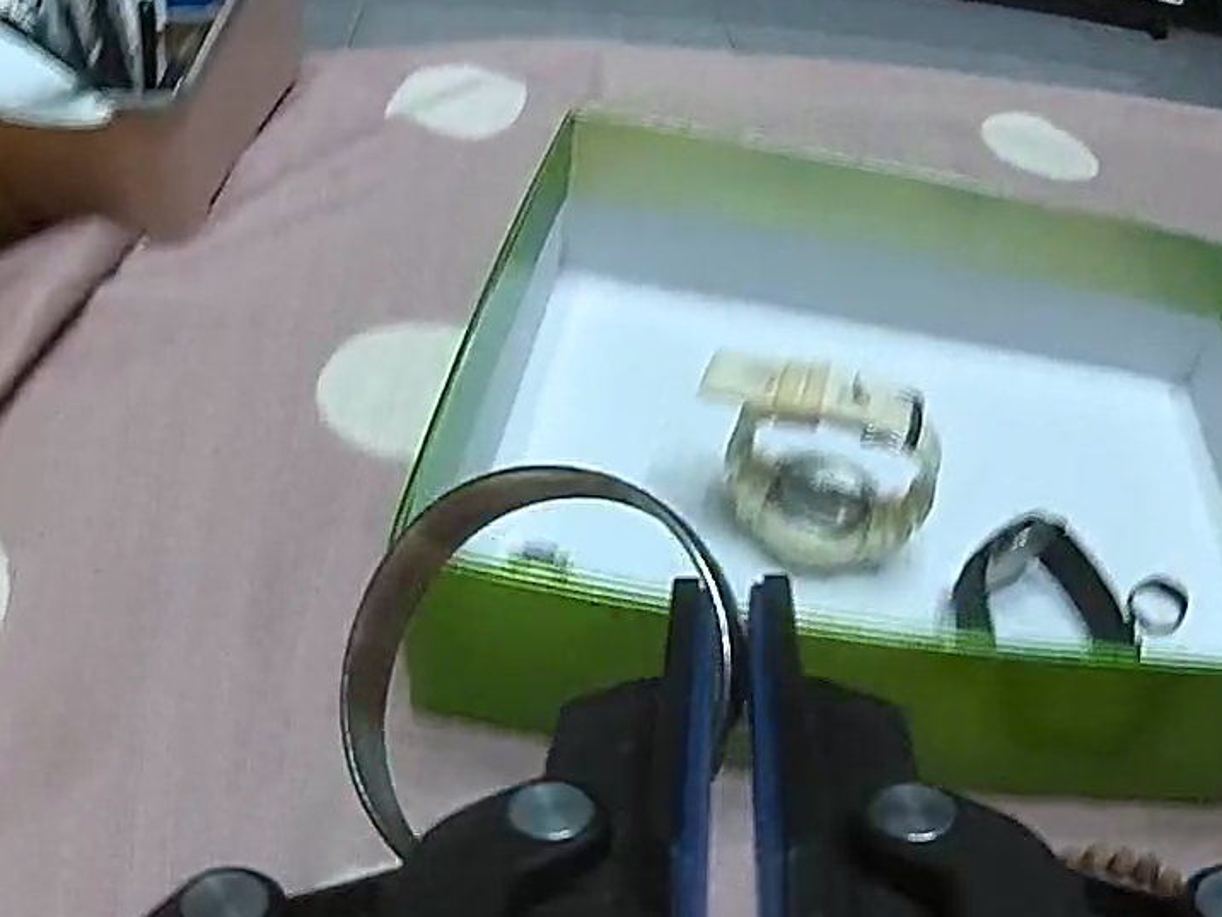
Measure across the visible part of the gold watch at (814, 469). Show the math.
True span ≈ 6.6 cm
Edges: (803, 572), (827, 360)
Span in pixels = √((827 - 803)² + (572 - 360)²) = 213 px
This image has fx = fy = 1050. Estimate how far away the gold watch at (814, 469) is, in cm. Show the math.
Depth = focal length × true span / span in pixels = 1050 × 6.6 / 213 = 32.5 cm
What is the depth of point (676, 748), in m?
0.09
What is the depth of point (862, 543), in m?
0.31
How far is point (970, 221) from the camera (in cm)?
38.5
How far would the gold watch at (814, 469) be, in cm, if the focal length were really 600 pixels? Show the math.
Depth = focal length × true span / span in pixels = 600 × 6.6 / 213 = 18.6 cm
